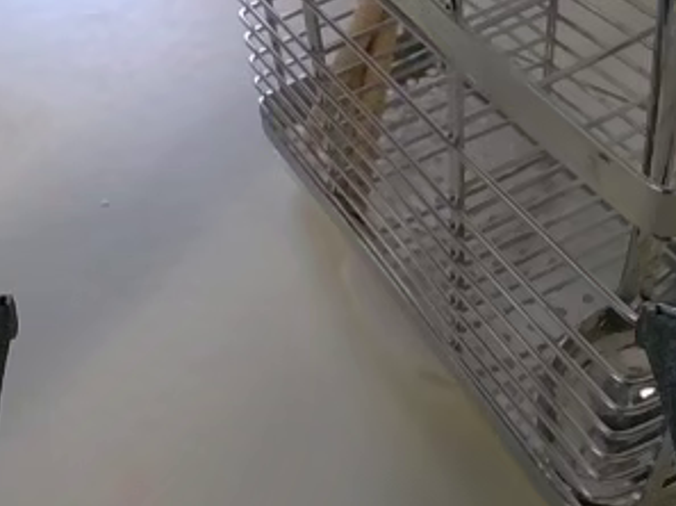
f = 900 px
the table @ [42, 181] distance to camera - 15.0 inches
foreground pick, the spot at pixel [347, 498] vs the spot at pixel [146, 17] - the spot at pixel [347, 498]
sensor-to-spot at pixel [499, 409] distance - 10.9 inches
